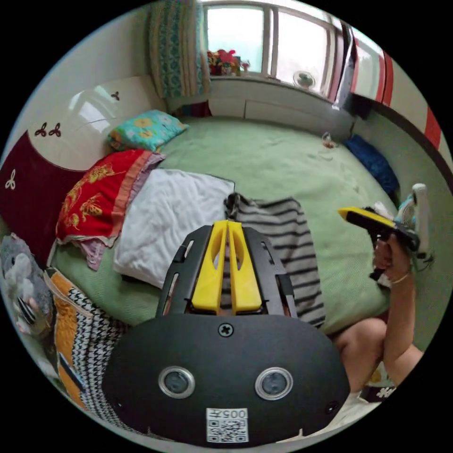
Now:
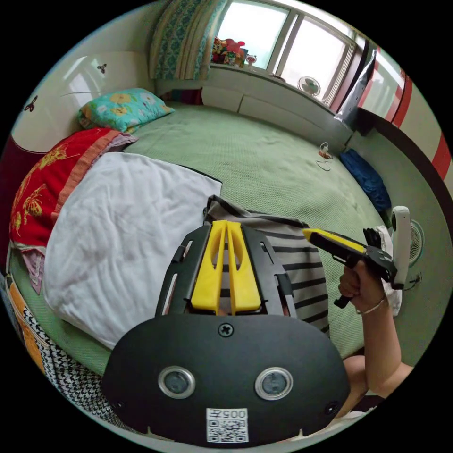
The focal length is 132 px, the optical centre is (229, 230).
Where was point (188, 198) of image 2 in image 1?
[213, 194]
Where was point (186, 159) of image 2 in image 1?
[207, 169]
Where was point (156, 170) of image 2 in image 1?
[191, 179]
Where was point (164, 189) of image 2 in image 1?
[198, 190]
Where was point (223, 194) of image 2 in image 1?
[236, 190]
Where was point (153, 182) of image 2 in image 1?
[191, 186]
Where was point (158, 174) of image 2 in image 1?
[193, 181]
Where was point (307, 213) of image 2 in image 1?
[302, 199]
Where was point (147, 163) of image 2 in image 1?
[184, 175]
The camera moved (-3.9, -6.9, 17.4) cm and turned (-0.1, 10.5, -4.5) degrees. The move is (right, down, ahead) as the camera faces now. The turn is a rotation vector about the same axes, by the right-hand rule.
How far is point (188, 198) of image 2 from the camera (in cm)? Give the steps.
In image 1: (213, 194)
Lens distortion: small
Corrected for the turn = (213, 194) rotated by (0.1, -10.5, 4.5) degrees = (191, 190)
Parallax in y = 190 − 198 = -8 px, too small to triangulate
Depth by eye ≈ 29.2 cm
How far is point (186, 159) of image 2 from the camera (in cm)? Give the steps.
In image 1: (207, 169)
Lens distortion: too large to triangulate
Depth by eye ≈ 44.6 cm
